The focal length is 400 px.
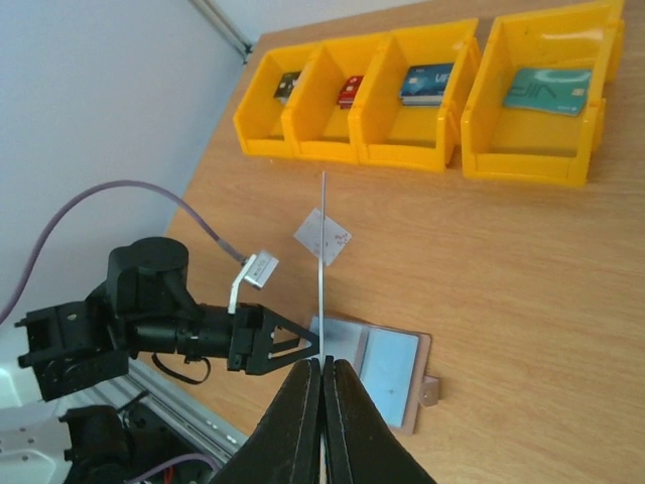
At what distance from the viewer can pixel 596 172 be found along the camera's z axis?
1.319 ft

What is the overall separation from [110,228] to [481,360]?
0.683 meters

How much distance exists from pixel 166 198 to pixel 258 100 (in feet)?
1.012

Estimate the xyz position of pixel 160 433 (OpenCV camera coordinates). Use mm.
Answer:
(-223, 272, 550)

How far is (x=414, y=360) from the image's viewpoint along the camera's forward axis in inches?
16.79

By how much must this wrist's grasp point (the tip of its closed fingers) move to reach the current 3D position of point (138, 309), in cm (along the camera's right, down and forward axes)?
(-17.4, 3.3, 28.2)

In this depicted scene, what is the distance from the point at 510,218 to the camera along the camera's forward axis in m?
0.431

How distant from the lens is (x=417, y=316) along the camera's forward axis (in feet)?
1.462

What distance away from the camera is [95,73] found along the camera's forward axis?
688mm

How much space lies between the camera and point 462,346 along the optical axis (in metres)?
0.409

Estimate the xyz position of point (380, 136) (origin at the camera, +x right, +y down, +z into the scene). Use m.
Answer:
(0.083, -0.140, 0.541)

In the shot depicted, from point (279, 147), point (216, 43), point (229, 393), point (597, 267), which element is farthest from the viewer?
point (216, 43)

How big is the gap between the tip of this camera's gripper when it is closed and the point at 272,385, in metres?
0.449

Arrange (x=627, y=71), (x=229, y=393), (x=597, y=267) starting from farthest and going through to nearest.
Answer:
1. (x=229, y=393)
2. (x=627, y=71)
3. (x=597, y=267)

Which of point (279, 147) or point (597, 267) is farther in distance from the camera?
point (279, 147)

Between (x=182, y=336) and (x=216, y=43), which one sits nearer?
(x=182, y=336)

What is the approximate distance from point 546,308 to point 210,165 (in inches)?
24.61

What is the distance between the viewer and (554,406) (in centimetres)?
34.8

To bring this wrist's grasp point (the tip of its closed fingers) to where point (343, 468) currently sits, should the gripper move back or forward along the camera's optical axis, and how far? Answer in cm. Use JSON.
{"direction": "back", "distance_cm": 3.9}

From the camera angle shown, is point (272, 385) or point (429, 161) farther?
point (272, 385)

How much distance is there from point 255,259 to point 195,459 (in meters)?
0.294

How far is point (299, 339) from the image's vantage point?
48.7 centimetres

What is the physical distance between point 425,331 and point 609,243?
19.6 cm

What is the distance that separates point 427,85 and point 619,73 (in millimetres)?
211

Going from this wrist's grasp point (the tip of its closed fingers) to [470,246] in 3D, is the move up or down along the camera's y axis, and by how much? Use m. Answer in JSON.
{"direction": "up", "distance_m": 0.026}

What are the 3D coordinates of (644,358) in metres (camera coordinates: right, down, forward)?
(0.272, 0.100, 0.329)

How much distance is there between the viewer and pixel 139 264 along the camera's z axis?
0.362 m
